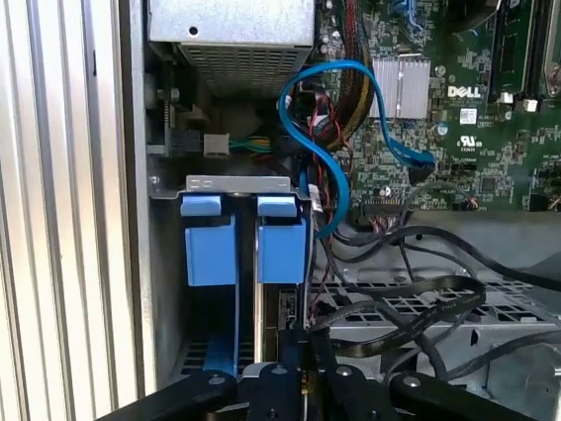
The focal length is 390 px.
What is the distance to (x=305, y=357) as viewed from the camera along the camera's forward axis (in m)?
0.132

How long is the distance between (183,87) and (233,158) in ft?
0.201

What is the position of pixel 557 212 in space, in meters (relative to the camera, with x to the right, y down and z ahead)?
(0.239, 0.002, 0.341)

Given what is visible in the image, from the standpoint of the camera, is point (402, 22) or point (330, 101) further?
point (402, 22)

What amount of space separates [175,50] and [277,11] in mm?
43

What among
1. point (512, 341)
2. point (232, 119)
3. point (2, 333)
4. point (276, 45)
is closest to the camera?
point (276, 45)

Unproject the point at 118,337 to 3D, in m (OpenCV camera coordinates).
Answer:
(-0.139, 0.108, 0.326)

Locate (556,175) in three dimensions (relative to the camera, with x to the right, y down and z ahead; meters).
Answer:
(0.224, -0.028, 0.323)

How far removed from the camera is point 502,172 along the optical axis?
0.321 meters

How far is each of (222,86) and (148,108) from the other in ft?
0.296

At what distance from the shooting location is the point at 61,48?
0.969ft

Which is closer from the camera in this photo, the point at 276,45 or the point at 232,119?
the point at 276,45

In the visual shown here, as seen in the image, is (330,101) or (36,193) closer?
(330,101)

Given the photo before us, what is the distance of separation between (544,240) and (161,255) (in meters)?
0.331

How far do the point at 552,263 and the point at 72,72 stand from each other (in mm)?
380

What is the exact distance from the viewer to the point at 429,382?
0.096 meters

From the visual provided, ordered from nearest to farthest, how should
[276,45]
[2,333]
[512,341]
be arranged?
[276,45] → [512,341] → [2,333]

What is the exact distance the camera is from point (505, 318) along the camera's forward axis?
26.1 cm

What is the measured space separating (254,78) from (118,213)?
17.2 centimetres

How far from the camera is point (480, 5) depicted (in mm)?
238

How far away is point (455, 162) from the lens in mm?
315

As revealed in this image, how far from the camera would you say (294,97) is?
0.897ft

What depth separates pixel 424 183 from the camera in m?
0.316
